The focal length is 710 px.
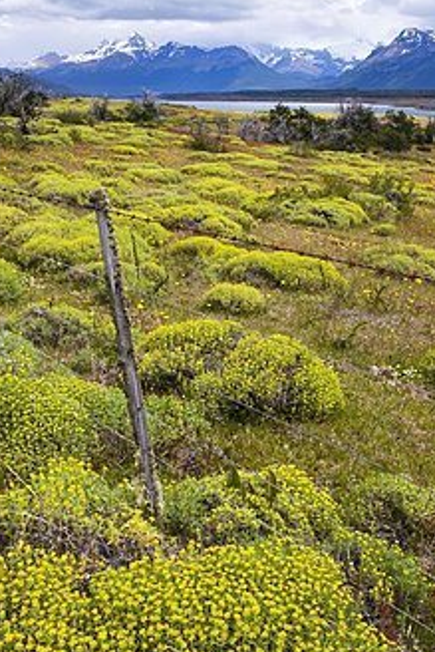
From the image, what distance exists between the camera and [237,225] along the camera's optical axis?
2204cm

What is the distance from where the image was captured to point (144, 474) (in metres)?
5.93

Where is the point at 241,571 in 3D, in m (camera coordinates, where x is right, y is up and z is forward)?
(0.15, -1.48, 4.30)

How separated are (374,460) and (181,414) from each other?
230 cm

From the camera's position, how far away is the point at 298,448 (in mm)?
8238

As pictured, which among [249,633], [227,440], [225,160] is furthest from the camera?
[225,160]

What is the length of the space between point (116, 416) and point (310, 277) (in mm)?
9432

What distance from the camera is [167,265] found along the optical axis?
1728cm

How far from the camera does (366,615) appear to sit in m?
4.94

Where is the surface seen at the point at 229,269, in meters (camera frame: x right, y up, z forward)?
(0.29, 1.34, 16.71)

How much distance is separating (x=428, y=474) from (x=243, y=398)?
2.41m

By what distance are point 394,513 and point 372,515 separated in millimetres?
310

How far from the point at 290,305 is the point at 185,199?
39.2 ft

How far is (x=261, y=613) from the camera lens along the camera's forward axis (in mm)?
4017

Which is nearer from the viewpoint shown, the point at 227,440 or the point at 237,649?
the point at 237,649

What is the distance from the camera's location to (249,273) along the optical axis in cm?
1658

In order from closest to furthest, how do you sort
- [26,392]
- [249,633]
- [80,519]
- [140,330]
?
[249,633]
[80,519]
[26,392]
[140,330]

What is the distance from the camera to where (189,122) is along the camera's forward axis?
76.5 metres

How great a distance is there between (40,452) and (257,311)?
26.1 ft

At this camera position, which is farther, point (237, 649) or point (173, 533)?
point (173, 533)

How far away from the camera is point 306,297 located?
15514mm

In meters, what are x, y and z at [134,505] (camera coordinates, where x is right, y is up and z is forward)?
(-0.68, -1.46, 5.83)

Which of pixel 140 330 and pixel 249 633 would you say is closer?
pixel 249 633
